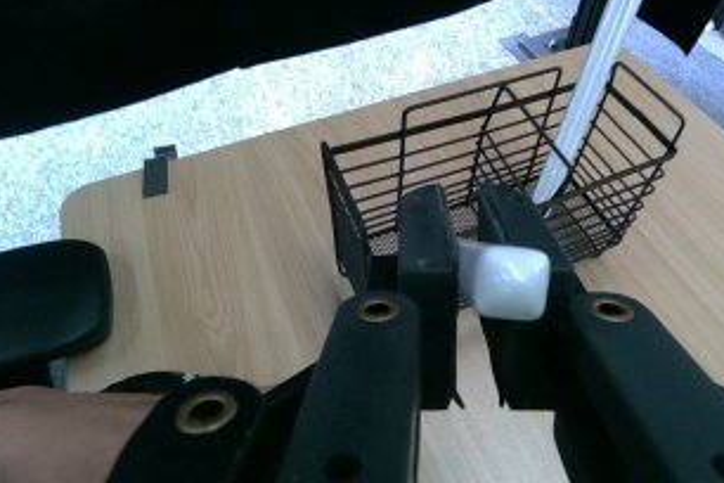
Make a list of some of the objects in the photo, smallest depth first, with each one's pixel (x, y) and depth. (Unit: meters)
black clamp: [154, 183], 0.447 m
black wire basket: [500, 133], 0.496 m

